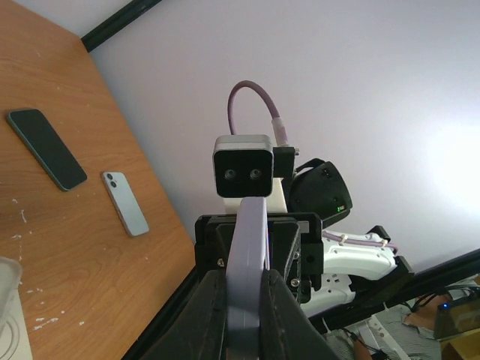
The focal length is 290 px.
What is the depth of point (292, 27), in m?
0.750
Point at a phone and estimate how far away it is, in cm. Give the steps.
Location: (28, 123)
Endpoints: (19, 110), (77, 185)
Apparent size = √((77 − 19)² + (185 − 110)²) = 95 px
Physical size ≈ 14.7 cm
Depth = focal length × physical size / apparent size = 290 × 14.7 / 95 = 44.9 cm
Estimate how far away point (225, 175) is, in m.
0.212
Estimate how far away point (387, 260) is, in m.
0.443
